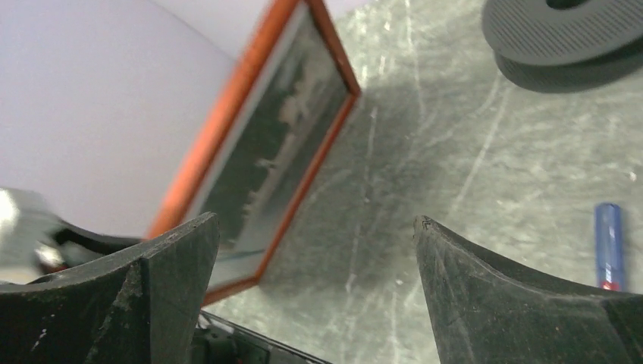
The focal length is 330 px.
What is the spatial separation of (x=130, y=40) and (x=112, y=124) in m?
0.212

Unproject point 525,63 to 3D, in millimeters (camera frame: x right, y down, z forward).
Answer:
(233, -138, 383)

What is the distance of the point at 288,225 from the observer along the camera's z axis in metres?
0.641

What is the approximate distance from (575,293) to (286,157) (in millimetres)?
459

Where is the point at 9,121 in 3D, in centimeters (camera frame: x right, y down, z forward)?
(-59.7, -11.0, 61.2)

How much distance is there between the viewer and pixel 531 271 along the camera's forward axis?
0.274 ft

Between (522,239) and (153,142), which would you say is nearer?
(522,239)

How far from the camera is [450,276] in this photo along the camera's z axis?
104 mm

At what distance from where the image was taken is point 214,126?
0.333 metres

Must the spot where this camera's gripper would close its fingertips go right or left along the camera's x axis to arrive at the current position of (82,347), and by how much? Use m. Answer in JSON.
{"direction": "left", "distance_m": 0.045}

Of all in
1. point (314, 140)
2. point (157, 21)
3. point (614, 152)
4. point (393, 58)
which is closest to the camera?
point (614, 152)

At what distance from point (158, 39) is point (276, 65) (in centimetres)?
64.0

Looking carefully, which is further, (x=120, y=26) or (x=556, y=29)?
(x=120, y=26)

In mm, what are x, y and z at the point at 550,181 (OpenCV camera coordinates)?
(265, 1, 388)

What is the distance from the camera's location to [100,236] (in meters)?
0.303

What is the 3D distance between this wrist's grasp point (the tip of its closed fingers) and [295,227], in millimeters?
489

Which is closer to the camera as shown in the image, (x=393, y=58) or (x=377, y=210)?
(x=377, y=210)

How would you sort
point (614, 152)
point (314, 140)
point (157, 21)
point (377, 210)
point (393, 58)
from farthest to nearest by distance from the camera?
1. point (157, 21)
2. point (393, 58)
3. point (314, 140)
4. point (377, 210)
5. point (614, 152)

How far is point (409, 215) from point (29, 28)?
80.4cm

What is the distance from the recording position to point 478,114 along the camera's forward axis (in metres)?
0.471

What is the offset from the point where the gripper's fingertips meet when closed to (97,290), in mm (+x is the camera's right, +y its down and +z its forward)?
(-45, 5, -78)

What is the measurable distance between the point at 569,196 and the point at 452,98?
0.214 m

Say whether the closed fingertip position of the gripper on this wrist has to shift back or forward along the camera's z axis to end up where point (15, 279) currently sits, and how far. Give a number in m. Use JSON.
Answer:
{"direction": "forward", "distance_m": 0.079}

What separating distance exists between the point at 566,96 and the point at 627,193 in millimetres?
135

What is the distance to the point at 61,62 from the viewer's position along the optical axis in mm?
675

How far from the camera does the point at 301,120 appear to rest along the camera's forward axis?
0.490 m

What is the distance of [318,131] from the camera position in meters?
0.562
